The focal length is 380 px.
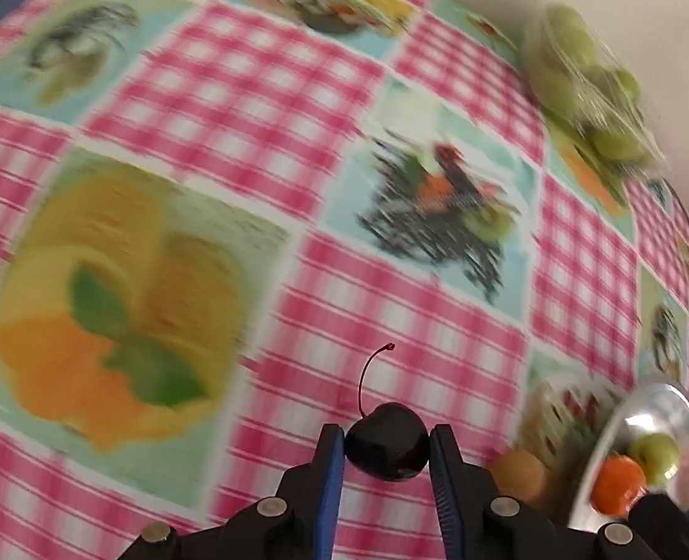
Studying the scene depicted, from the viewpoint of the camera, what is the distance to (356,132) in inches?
7.39

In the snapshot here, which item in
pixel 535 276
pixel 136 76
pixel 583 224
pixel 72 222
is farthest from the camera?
pixel 583 224

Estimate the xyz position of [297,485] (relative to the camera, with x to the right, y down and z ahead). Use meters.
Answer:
(-0.013, 0.050, 0.084)

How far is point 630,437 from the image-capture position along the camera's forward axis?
0.190 meters

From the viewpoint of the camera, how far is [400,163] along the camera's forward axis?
191mm

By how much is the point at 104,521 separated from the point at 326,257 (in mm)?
138

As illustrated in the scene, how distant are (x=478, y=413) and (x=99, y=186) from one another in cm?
19.8

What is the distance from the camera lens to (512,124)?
0.790ft

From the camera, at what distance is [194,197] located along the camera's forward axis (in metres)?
0.149

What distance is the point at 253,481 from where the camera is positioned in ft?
0.397

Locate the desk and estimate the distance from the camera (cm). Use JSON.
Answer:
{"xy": [236, 67], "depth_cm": 17.7}

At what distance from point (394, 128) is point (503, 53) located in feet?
0.650

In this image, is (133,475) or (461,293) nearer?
(133,475)

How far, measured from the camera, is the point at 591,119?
250mm

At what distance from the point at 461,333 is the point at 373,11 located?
243 millimetres

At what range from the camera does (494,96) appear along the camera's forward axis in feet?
0.808

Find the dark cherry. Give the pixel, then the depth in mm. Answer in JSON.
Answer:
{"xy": [386, 449], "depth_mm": 110}

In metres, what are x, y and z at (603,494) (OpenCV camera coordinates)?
(0.143, 0.114, 0.150)

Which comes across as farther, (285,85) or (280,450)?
(285,85)
